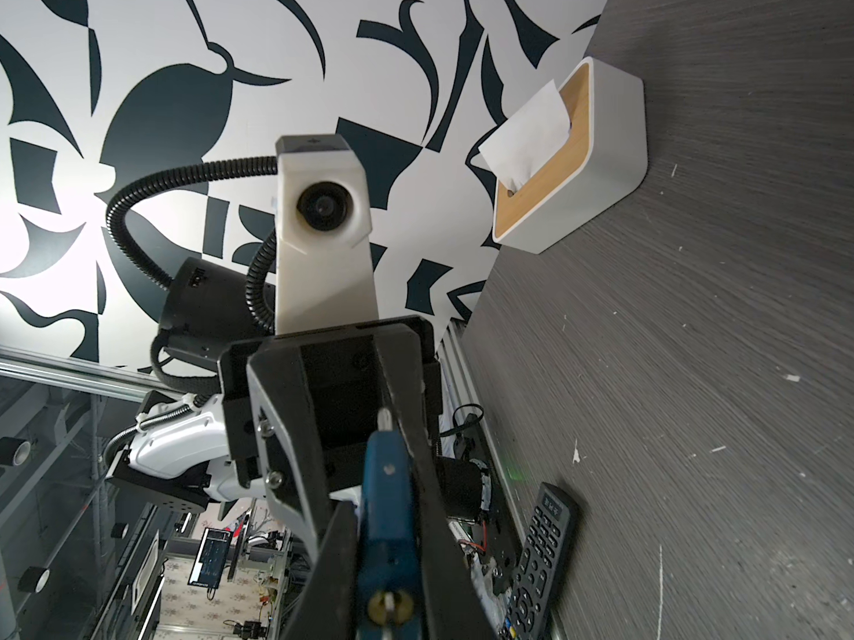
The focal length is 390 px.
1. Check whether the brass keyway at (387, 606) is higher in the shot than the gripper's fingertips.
No.
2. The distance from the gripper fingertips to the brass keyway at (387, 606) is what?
Around 2.5 cm to the brass keyway at (387, 606).
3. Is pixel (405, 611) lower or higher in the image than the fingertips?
In the image, pixel (405, 611) appears lower than the fingertips.
